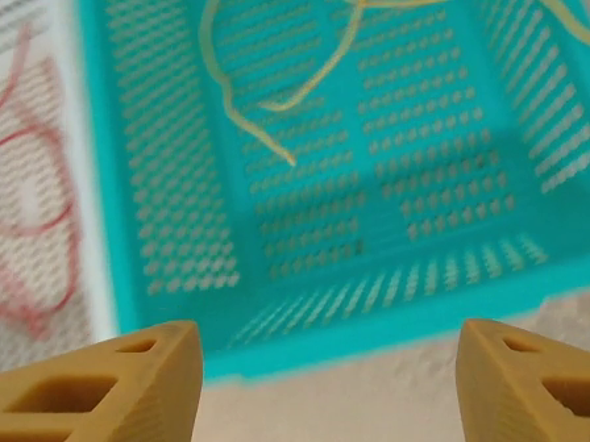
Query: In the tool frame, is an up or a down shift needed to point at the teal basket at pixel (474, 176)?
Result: down
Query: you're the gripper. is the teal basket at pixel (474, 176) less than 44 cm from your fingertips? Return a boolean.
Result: true
